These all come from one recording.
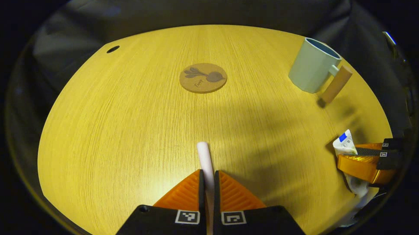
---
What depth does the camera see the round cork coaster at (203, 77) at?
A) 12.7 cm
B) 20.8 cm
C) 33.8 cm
B
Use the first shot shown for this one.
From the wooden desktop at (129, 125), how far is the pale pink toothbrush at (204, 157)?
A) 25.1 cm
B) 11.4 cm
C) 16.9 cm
B
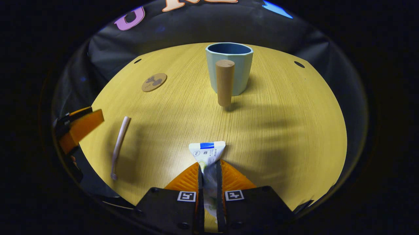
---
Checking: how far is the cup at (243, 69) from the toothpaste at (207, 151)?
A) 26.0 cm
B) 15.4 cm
B
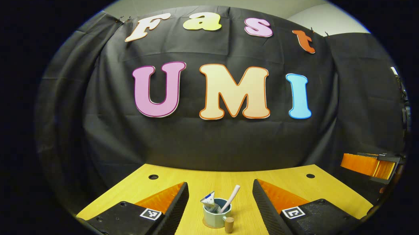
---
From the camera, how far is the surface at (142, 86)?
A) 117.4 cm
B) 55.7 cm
B
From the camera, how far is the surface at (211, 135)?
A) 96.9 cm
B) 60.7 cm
B
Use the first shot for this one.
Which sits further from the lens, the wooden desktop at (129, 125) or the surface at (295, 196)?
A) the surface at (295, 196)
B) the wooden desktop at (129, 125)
B
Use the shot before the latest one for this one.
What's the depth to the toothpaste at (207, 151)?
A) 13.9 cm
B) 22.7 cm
A
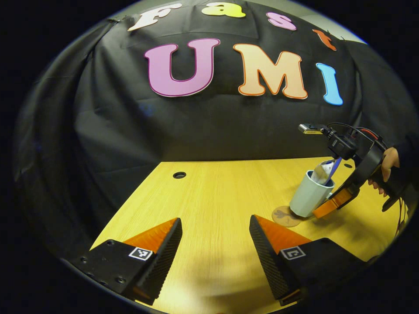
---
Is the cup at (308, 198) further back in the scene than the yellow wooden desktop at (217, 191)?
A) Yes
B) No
B
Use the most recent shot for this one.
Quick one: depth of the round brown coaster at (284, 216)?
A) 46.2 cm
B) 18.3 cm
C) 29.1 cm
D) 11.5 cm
C
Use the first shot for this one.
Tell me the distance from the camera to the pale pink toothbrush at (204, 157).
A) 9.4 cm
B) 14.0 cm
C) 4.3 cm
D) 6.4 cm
B
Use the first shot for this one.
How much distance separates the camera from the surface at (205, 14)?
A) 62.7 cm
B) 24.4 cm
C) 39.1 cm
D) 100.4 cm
C
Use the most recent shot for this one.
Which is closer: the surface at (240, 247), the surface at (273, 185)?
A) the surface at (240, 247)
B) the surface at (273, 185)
A
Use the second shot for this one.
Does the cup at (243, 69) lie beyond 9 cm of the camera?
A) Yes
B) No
A
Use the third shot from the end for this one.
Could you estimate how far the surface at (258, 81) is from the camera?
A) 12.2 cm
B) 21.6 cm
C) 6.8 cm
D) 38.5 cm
B
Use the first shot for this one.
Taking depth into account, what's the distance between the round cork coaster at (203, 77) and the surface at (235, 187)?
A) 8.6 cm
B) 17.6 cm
B
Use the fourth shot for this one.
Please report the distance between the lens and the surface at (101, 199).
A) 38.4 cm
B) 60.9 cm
B
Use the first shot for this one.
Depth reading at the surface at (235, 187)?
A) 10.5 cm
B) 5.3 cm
A
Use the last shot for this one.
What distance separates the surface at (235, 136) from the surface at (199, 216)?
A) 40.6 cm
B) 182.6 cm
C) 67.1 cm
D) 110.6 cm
A
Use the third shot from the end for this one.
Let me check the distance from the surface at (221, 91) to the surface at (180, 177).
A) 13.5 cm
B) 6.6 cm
A
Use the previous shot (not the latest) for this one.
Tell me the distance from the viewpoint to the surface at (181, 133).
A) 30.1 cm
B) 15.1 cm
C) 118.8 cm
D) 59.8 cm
D
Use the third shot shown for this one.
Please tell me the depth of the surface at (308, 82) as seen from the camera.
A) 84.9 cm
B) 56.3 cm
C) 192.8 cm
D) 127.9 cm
B
